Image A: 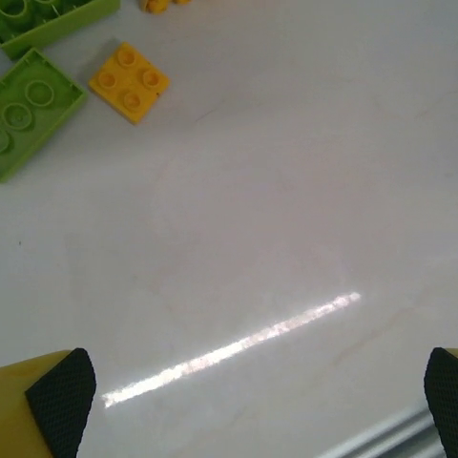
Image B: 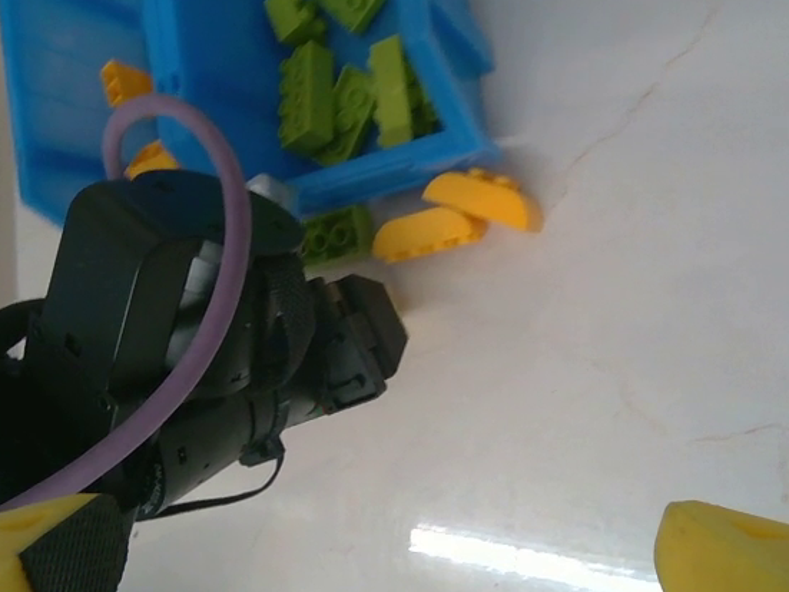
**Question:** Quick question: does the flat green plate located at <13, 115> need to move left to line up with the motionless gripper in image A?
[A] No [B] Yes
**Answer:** A

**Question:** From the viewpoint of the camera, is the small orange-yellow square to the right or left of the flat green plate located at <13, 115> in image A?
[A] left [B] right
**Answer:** B

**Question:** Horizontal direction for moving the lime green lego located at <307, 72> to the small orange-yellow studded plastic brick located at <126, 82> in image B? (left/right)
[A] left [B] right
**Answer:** A

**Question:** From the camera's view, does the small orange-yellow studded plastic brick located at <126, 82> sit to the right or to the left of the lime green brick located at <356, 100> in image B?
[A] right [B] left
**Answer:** B

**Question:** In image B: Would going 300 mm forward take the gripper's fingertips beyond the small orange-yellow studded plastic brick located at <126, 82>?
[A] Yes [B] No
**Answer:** B

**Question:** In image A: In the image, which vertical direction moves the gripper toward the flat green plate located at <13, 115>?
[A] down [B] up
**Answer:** B

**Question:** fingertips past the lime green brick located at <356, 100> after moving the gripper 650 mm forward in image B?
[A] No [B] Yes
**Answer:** B

